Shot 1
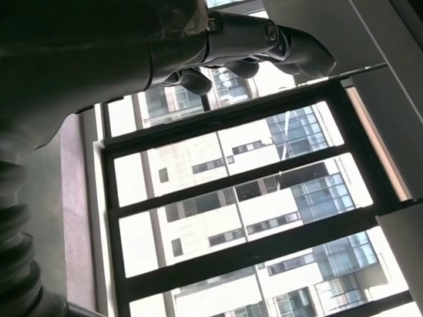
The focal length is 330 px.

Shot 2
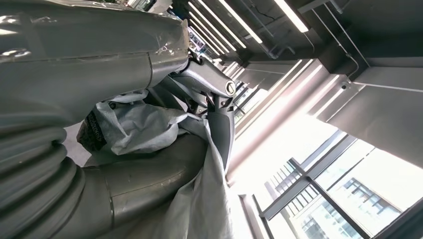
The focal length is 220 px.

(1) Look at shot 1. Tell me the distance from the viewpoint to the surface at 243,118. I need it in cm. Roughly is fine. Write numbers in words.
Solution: Two hundred ninety-one centimetres.
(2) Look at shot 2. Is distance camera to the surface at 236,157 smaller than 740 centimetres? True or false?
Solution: True.
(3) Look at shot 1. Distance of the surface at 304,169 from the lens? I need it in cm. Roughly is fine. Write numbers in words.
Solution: Two hundred sixty-five centimetres.
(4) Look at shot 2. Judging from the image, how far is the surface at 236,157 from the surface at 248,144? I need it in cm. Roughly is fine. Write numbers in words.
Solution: Thirty-three centimetres.
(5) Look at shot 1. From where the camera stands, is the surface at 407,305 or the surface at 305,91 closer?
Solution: The surface at 407,305.
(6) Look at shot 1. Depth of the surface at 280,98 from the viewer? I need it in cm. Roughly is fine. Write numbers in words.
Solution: Two hundred eighty-three centimetres.
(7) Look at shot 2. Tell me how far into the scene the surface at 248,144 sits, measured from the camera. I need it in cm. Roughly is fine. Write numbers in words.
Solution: Three hundred ninety-three centimetres.
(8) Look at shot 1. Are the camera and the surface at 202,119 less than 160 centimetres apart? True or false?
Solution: False.
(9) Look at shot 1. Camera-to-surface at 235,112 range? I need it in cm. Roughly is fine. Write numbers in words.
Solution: Two hundred ninety-two centimetres.
